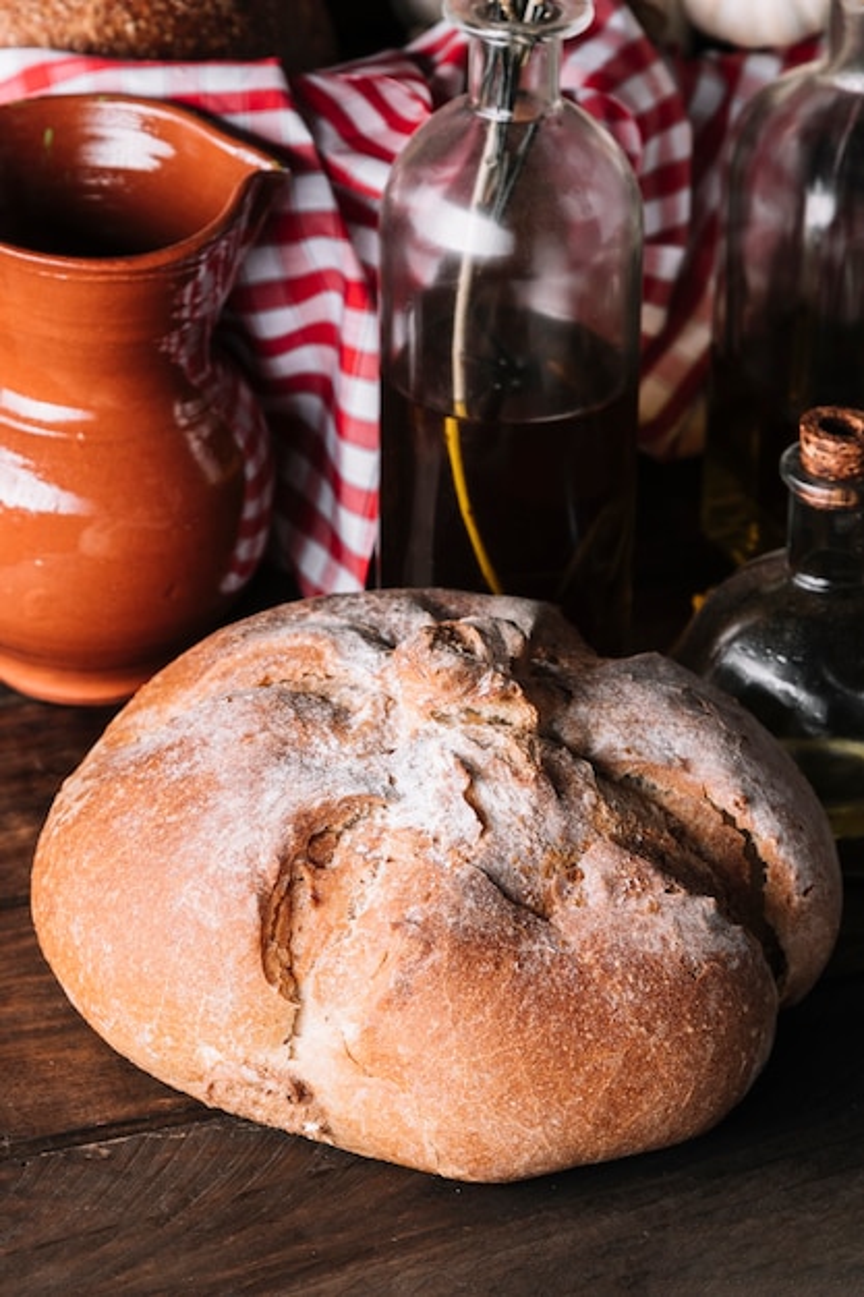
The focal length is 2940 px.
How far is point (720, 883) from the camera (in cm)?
93.6
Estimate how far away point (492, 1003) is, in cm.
88.4
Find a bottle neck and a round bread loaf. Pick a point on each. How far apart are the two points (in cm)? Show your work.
Bottle neck: pixel (514, 77), depth: about 102.8 cm
Round bread loaf: pixel (438, 883), depth: about 89.6 cm
Offset in the image plane: about 27.3 cm
Depth offset = 102.8 - 89.6 = 13.2 cm
Straight-line distance = sqrt(offset in the image plane^2 + depth offset^2) = sqrt(27.3^2 + 13.2^2) = 30.3 cm
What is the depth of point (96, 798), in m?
0.95
